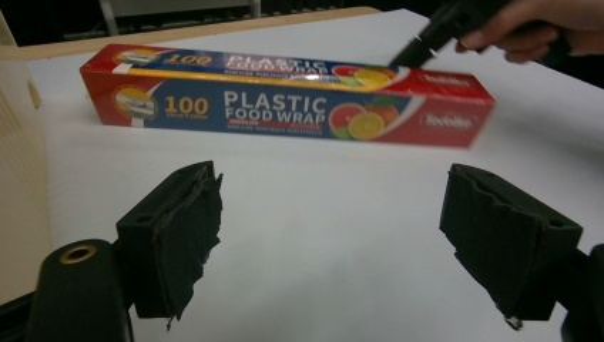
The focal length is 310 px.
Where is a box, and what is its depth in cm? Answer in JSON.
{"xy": [158, 87], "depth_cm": 25.4}
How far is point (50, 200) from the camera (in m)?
0.211
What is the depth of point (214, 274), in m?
0.183
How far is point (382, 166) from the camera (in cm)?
26.7
